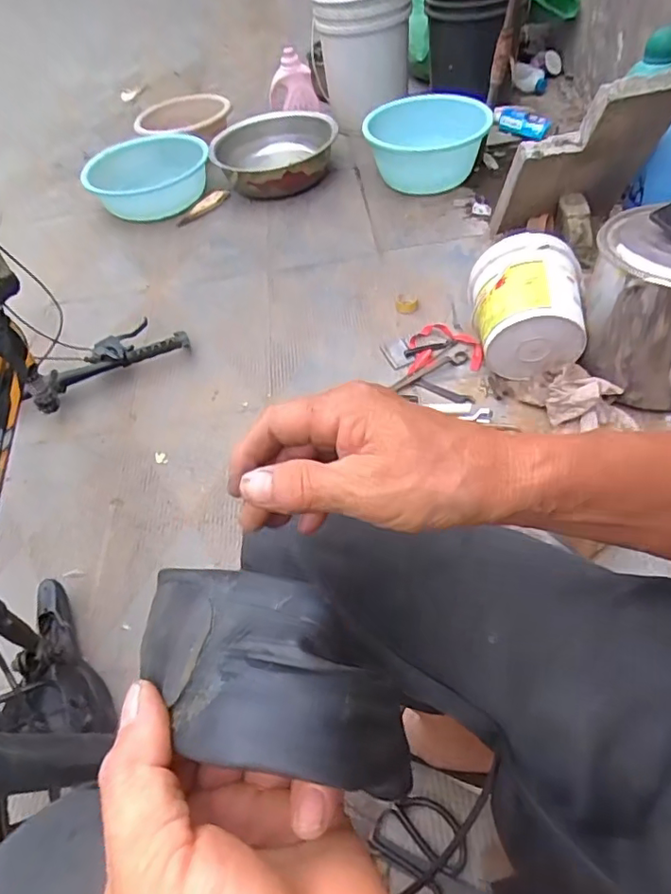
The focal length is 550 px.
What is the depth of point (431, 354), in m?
1.161
